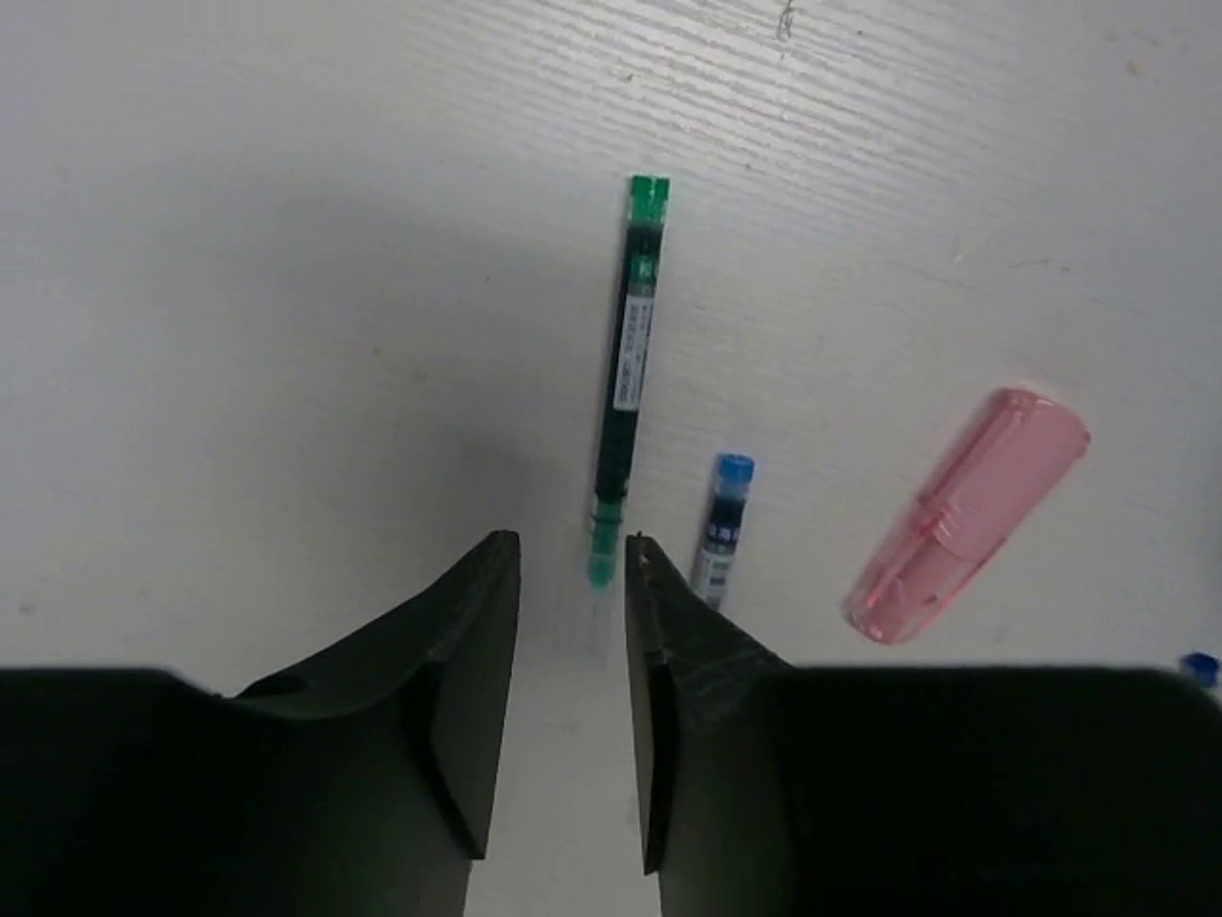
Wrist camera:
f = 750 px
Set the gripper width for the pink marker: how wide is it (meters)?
0.029
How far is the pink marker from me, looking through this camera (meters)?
0.206
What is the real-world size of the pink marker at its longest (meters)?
0.086
